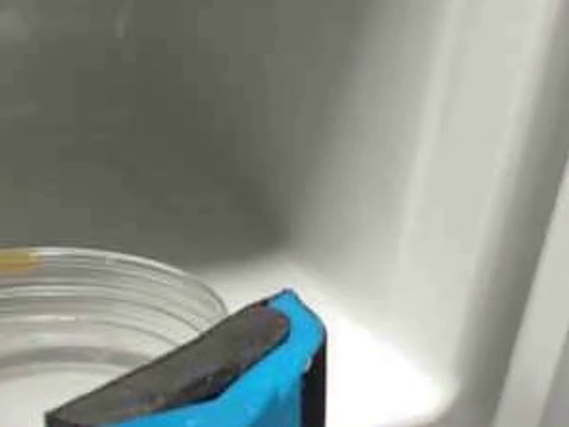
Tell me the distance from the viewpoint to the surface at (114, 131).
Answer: approximately 0.460 meters
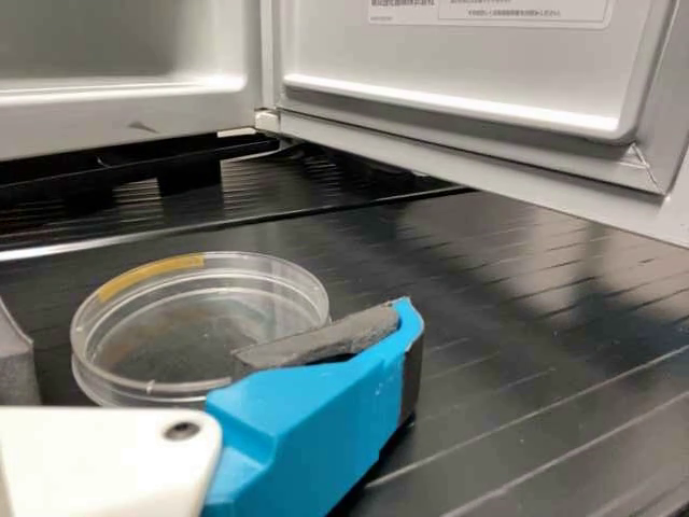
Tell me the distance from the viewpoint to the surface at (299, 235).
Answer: approximately 0.310 meters
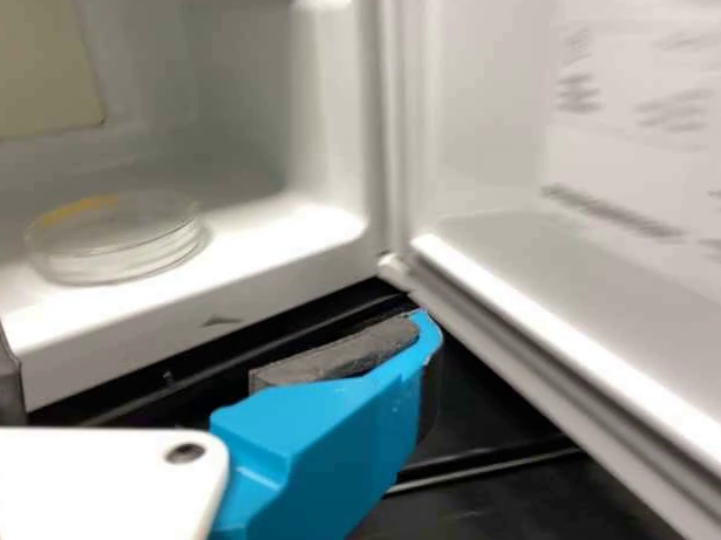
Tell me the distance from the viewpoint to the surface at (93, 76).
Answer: approximately 0.456 meters
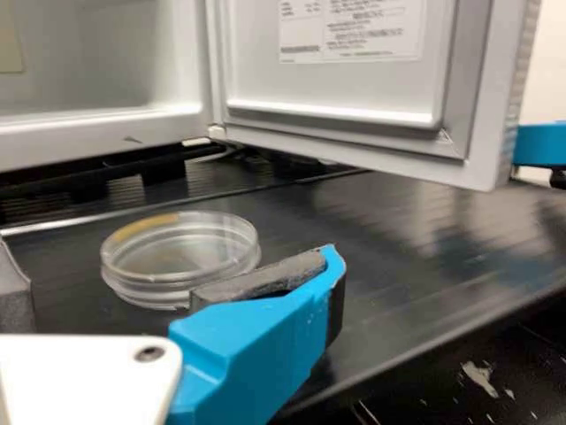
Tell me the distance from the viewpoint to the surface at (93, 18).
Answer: approximately 0.586 meters
